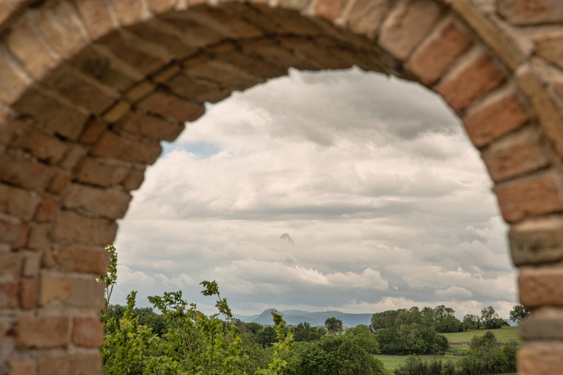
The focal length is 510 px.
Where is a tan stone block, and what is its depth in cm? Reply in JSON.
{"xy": [81, 89], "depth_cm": 144.5}
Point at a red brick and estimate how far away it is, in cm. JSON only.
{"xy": [127, 149], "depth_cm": 164.8}
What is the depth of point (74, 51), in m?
1.334
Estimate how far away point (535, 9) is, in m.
1.030
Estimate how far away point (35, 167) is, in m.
1.489
